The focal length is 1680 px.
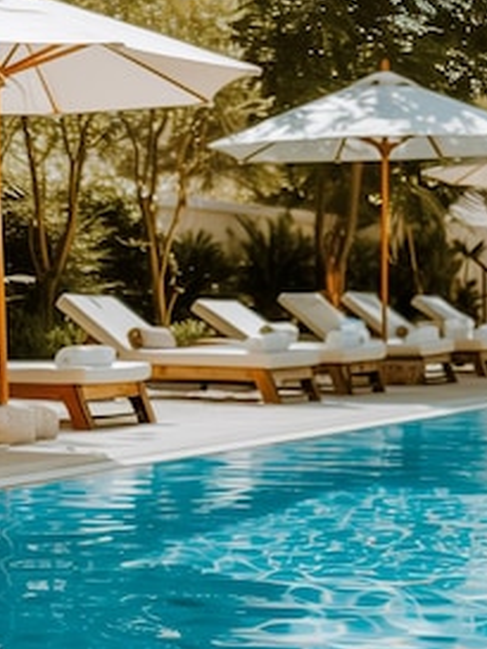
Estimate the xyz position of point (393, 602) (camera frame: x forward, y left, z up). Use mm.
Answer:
(6031, -541, -1004)

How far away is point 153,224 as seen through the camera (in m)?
20.1

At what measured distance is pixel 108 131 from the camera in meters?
20.0

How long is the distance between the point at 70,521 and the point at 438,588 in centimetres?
229

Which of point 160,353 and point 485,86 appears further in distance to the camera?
point 485,86

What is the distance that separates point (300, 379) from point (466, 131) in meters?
2.74

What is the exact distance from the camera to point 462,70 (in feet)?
79.0

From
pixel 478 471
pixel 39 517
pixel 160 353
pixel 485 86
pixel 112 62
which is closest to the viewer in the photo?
pixel 39 517

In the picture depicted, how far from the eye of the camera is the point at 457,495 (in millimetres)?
8927

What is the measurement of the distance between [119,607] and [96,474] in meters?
3.84

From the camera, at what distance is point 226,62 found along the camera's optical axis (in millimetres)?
11216

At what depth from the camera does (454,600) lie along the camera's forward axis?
607 cm

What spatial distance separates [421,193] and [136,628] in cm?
1863

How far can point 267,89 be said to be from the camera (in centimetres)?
2310

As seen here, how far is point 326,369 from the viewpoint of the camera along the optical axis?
16.9 metres

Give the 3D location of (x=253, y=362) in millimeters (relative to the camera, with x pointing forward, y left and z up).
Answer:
(14560, -83, -330)

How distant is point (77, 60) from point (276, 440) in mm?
3029

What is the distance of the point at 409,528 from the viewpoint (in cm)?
776

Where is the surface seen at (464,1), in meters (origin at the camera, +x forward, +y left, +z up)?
(24.07, -3.15, 4.60)

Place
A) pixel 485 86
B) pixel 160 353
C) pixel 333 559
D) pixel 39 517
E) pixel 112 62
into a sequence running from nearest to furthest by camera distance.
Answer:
1. pixel 333 559
2. pixel 39 517
3. pixel 112 62
4. pixel 160 353
5. pixel 485 86

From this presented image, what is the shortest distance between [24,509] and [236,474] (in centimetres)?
177

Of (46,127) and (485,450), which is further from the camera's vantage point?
(46,127)

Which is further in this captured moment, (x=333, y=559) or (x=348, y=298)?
(x=348, y=298)
